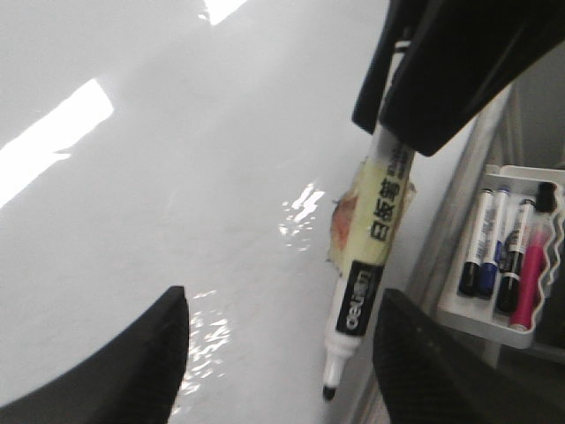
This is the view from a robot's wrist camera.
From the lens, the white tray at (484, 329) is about 39 centimetres away.
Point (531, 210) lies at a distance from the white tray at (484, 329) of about 16 centimetres.
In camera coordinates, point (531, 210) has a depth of 47 centimetres.
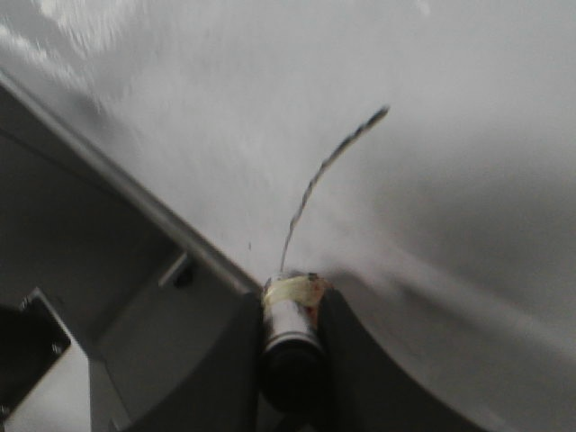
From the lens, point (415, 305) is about 17 centimetres away.
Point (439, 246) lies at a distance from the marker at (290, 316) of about 8 centimetres.
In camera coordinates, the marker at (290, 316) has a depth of 10 centimetres.
